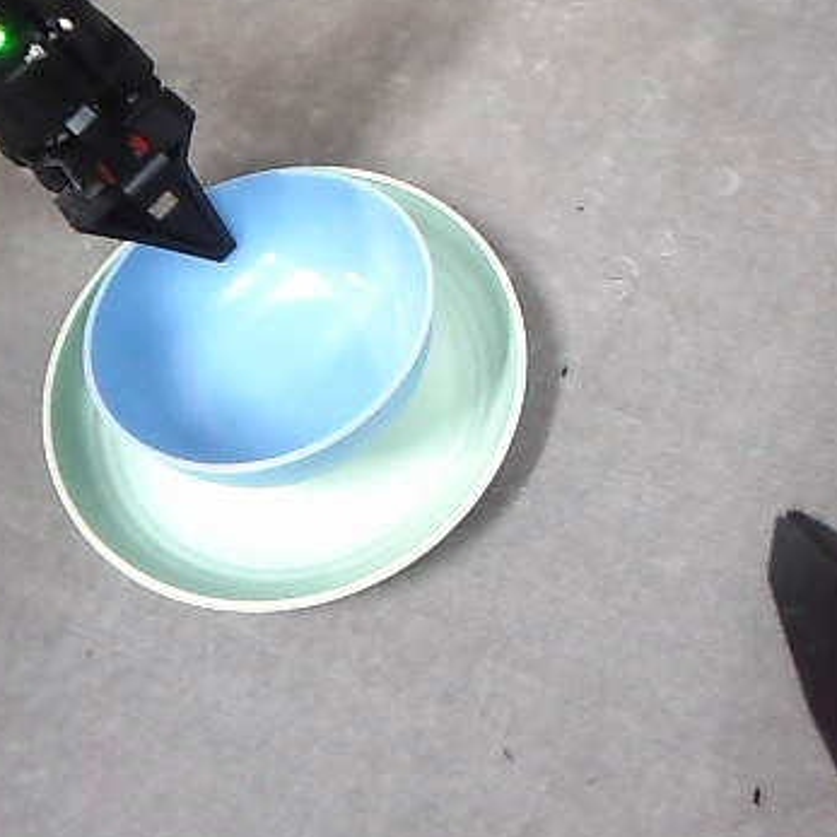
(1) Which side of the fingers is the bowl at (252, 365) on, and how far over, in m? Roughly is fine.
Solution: Best guess: 0.05 m left.
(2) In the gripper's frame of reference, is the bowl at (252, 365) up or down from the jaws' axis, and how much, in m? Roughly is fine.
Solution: The gripper's vertical error to the bowl at (252, 365), expressed in its own frame, is 0.13 m down.
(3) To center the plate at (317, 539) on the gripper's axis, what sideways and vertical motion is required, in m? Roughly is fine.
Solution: It's 0.02 m left and 0.17 m down in the gripper's frame.
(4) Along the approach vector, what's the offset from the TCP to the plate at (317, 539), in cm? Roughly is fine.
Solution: The plate at (317, 539): 25 cm.
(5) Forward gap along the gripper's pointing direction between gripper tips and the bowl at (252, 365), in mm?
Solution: 316 mm along the approach axis.
